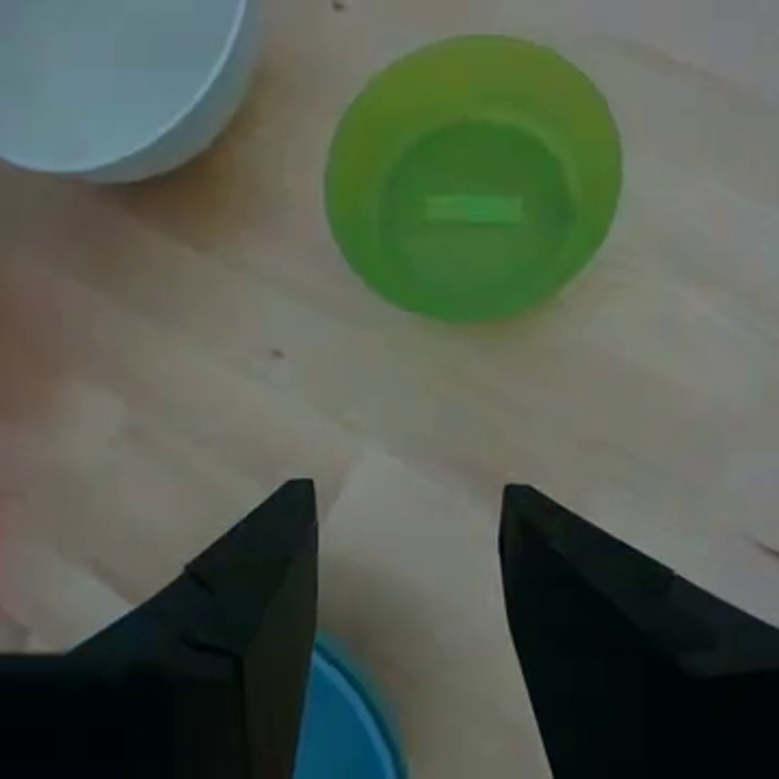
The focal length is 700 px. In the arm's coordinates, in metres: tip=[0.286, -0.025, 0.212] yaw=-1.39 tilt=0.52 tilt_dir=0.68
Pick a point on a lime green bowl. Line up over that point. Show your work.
Lime green bowl: pixel (472, 169)
Spot straight below the gripper: (488, 473)
Error right in the picture ≈ -0.005 m
Error up in the picture ≈ 0.142 m
Picture right, in the arm's axes = (cos(yaw), sin(yaw)) = (cos(-1.39), sin(-1.39)) = (0.180, -0.984)
Picture up, in the arm's axes = (-sin(yaw), cos(yaw)) = (0.984, 0.180)
Move = error right · picture right + error up · picture up = -0.005 · (0.180, -0.984) + 0.142 · (0.984, 0.180) = (0.139, 0.030) m
Target = tip + move = (0.286, -0.025) + (0.139, 0.030) = (0.425, 0.005) m
Length of the move = √(0.139² + 0.030²) = 0.142 m
Lined up before moving (within 0.02 m)? 0.142 ≥ 0.02, so no
